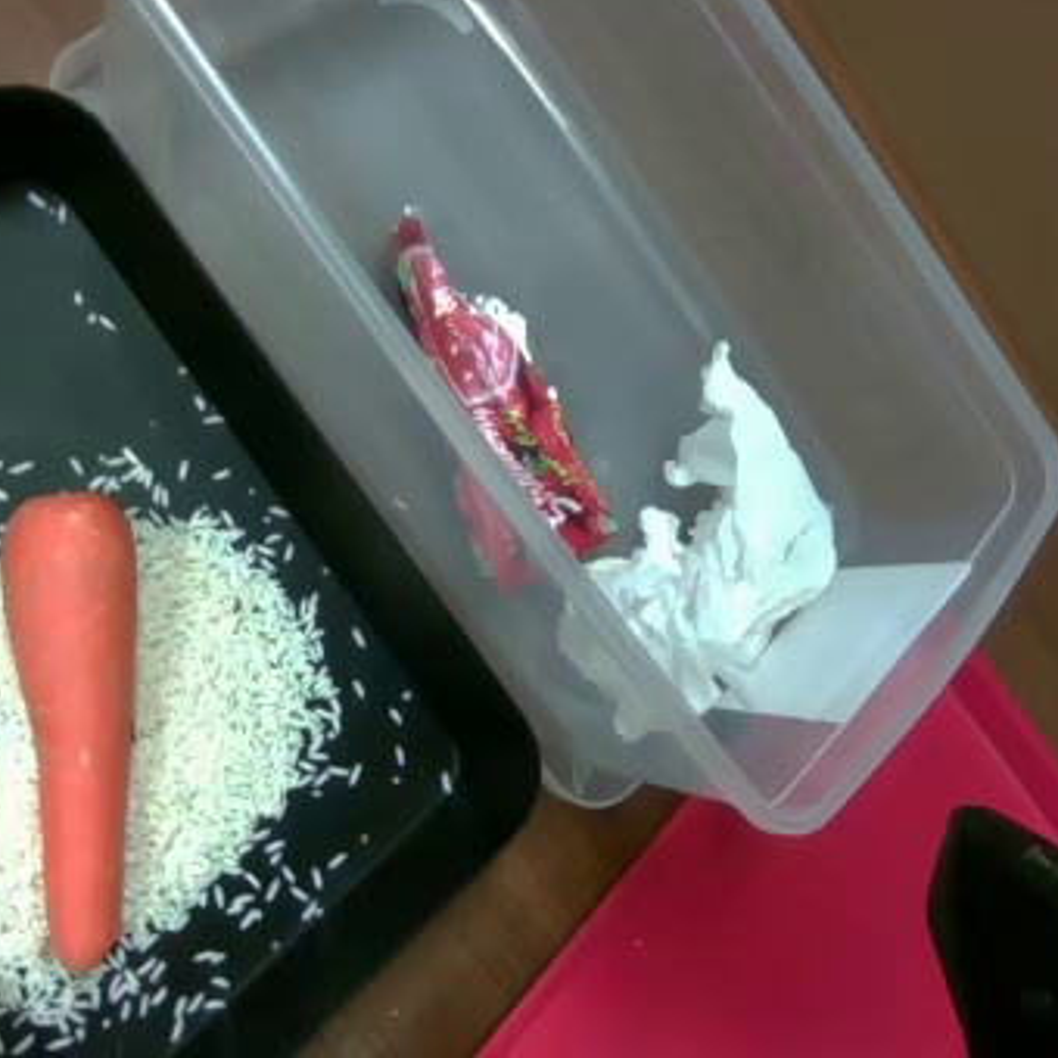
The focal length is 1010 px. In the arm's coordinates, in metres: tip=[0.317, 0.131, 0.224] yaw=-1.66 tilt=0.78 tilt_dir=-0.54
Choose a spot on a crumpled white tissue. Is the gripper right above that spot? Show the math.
Crumpled white tissue: pixel (729, 530)
Going straight down, the gripper lands at: (141, 770)
Gap right in the image ≈ 0.180 m
Gap up in the image ≈ 0.079 m
Image right, in the arm's axes = (cos(yaw), sin(yaw)) = (cos(-1.66), sin(-1.66)) = (-0.089, -0.996)
Image up, in the arm's axes = (-sin(yaw), cos(yaw)) = (0.996, -0.089)
Move = gap right × image right + gap up × image up = 0.180 × (-0.089, -0.996) + 0.079 × (0.996, -0.089) = (0.063, -0.186) m
Target = tip + move = (0.317, 0.131) + (0.063, -0.186) = (0.380, -0.055) m
Length of the move = √(0.063² + (-0.186)²) = 0.196 m
Lined up (within 0.02 m)? 0.196 ≥ 0.02, so no
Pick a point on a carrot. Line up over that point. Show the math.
Carrot: pixel (70, 714)
Going straight down, the gripper lands at: (141, 770)
Gap right in the image ≈ -0.024 m
Gap up in the image ≈ 0.016 m
Image right, in the arm's axes = (cos(yaw), sin(yaw)) = (cos(-1.66), sin(-1.66)) = (-0.089, -0.996)
Image up, in the arm's axes = (-sin(yaw), cos(yaw)) = (0.996, -0.089)
Move = gap right × image right + gap up × image up = -0.024 × (-0.089, -0.996) + 0.016 × (0.996, -0.089) = (0.018, 0.022) m
Target = tip + move = (0.317, 0.131) + (0.018, 0.022) = (0.335, 0.153) m
Length of the move = √(0.018² + 0.022²) = 0.028 m
Lined up already (within 0.02 m)? 0.028 ≥ 0.02, so no
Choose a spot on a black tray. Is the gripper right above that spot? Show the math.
Black tray: pixel (384, 611)
Going straight down, the gripper lands at: (141, 770)
Gap right in the image ≈ 0.074 m
Gap up in the image ≈ 0.051 m
Image right, in the arm's axes = (cos(yaw), sin(yaw)) = (cos(-1.66), sin(-1.66)) = (-0.089, -0.996)
Image up, in the arm's axes = (-sin(yaw), cos(yaw)) = (0.996, -0.089)
Move = gap right × image right + gap up × image up = 0.074 × (-0.089, -0.996) + 0.051 × (0.996, -0.089) = (0.044, -0.078) m
Target = tip + move = (0.317, 0.131) + (0.044, -0.078) = (0.361, 0.053) m
Length of the move = √(0.044² + (-0.078)²) = 0.090 m
Lined up (within 0.02 m)? 0.090 ≥ 0.02, so no
